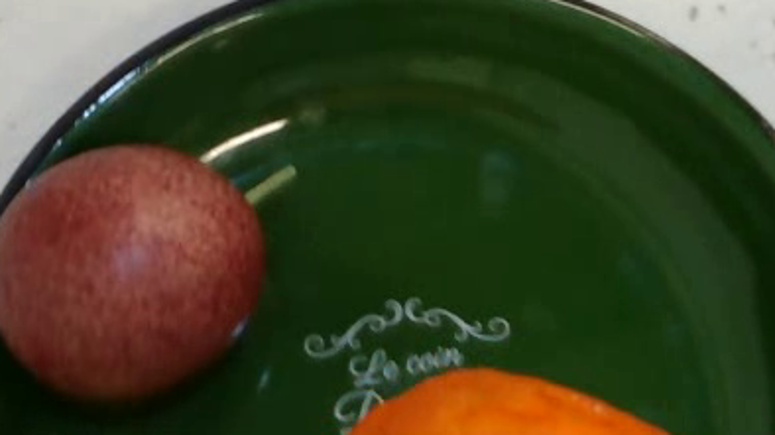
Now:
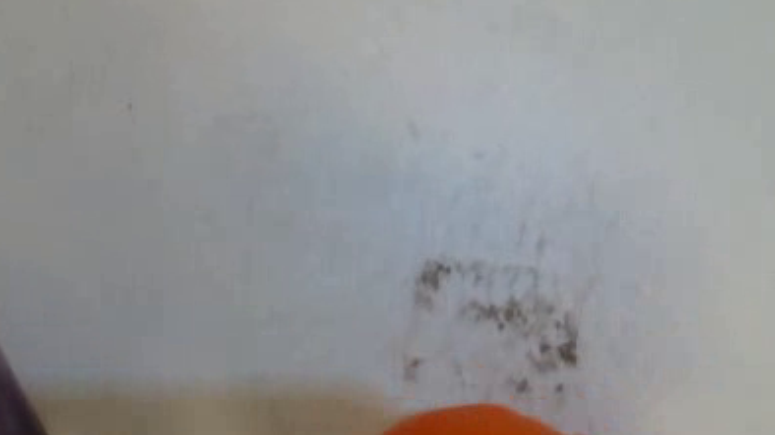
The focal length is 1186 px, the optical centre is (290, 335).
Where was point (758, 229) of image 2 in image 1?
out of view
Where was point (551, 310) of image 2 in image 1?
out of view
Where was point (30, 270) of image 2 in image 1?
out of view
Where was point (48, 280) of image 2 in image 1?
out of view
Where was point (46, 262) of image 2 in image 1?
out of view
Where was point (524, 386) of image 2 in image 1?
out of view
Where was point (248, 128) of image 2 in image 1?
out of view
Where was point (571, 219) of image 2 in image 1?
out of view
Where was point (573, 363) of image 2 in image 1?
out of view
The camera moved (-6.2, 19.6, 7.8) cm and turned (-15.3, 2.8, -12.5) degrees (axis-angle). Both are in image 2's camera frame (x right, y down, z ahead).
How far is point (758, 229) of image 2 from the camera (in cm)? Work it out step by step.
Match in image 1: out of view, so can't triangulate
Depth by eye ≈ 23.4 cm
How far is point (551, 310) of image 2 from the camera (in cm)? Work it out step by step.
Match in image 1: out of view, so can't triangulate
Depth by eye ≈ 23.3 cm
